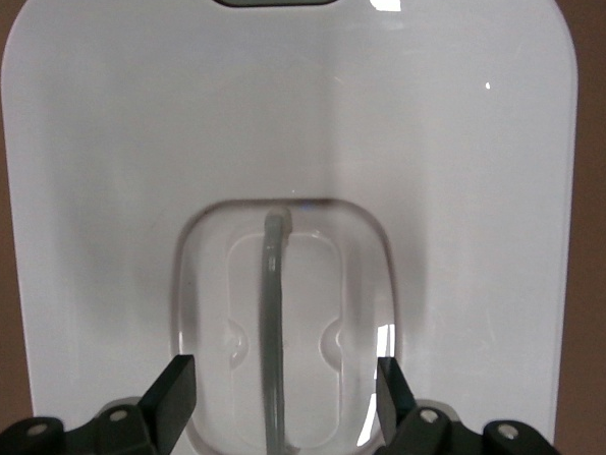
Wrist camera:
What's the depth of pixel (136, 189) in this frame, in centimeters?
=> 16.2 cm
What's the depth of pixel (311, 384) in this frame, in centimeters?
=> 17.0 cm
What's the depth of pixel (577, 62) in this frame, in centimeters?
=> 14.9 cm
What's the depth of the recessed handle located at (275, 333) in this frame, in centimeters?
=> 16.4 cm
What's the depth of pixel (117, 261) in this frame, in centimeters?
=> 16.7 cm
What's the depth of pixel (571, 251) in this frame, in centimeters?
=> 16.1 cm
